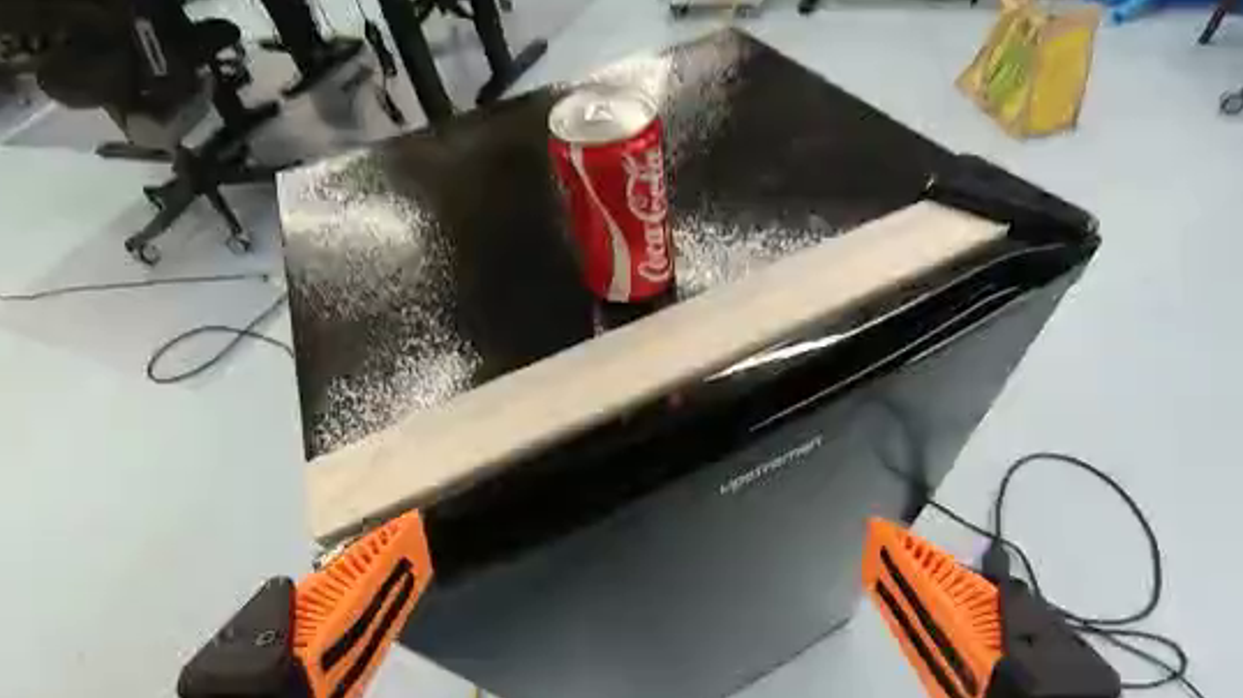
[request] Give your best guess for how wide the red can is. Roughly is fine.
[reply] I'd estimate 6 cm.
[request] Measure the straight-line distance from the fridge to the red can. Roughly is fine.
[reply] About 27 cm apart.
[request] Find which of the red can and the fridge lies farther from the camera.
[reply] The fridge is the farther one.
